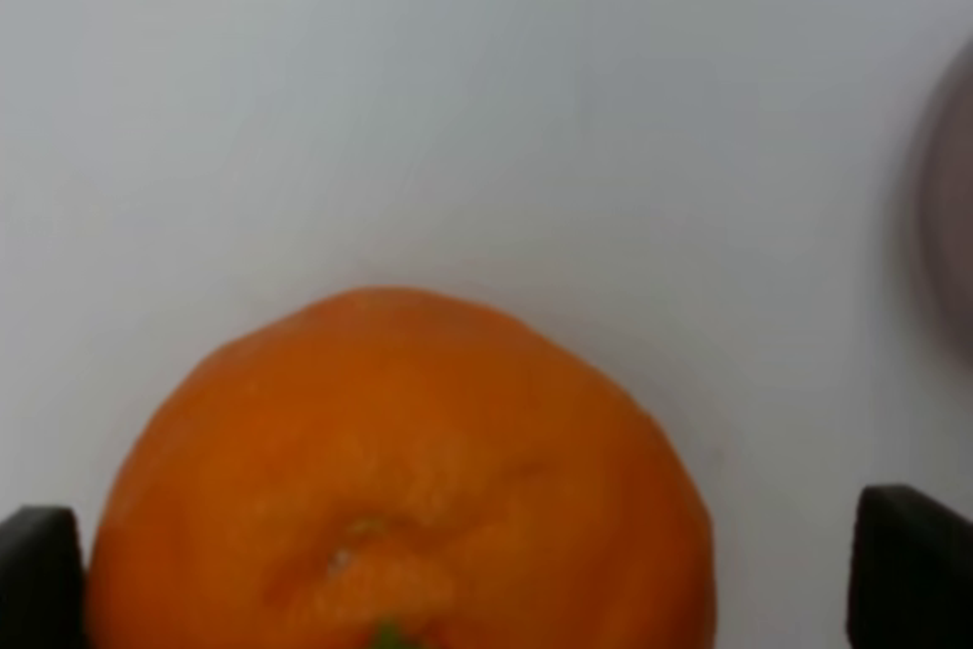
gripper aim correction toward the orange at (404,488):
0.7 cm to the left and 2.0 cm up
the orange at (404,488) depth estimate:
9.6 cm
